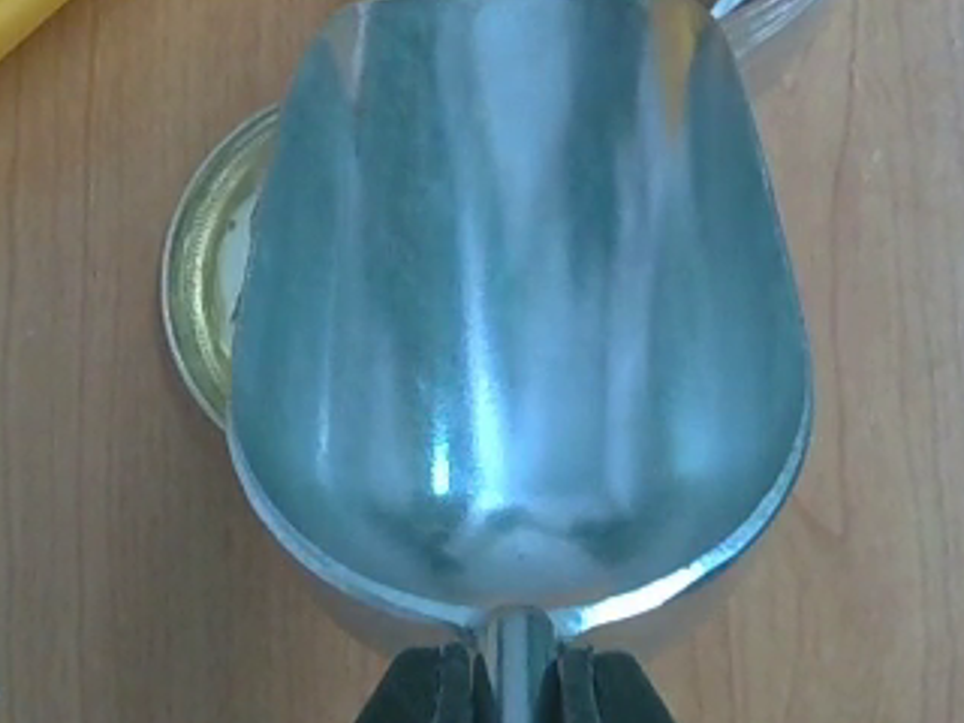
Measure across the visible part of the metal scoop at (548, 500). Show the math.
Actual span ≈ 5.1 cm
Edges: (251, 500), (784, 500)
Span in the image = 784 − 251 = 533 px
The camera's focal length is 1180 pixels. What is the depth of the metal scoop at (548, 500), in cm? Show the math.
Depth = focal length × actual span ÷ span in the image = 1180 × 5.1 ÷ 533 = 11.3 cm
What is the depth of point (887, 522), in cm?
24.2
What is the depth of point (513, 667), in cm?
8.6
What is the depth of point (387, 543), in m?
0.111
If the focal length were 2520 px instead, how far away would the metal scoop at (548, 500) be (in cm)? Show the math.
Depth = focal length × actual span ÷ span in the image = 2520 × 5.1 ÷ 533 = 24.1 cm
